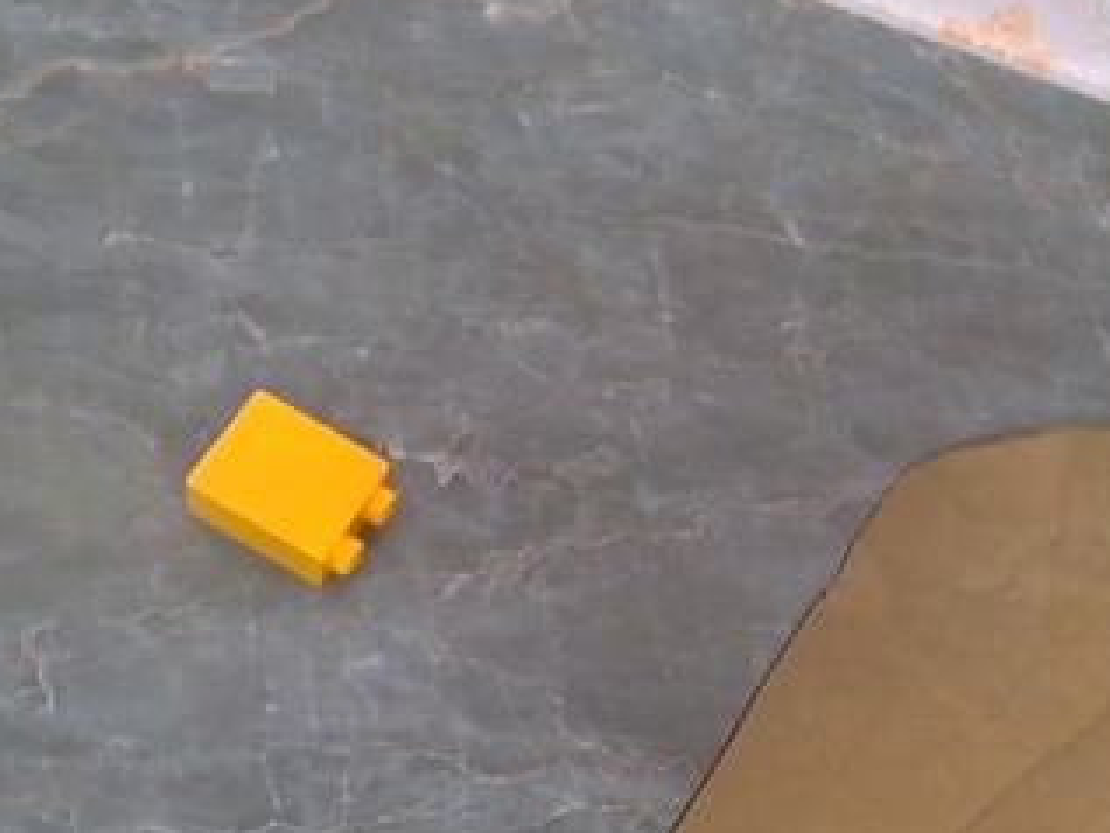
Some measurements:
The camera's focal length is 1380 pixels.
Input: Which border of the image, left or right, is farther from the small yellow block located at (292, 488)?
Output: right
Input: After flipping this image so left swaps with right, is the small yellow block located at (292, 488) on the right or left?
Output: right
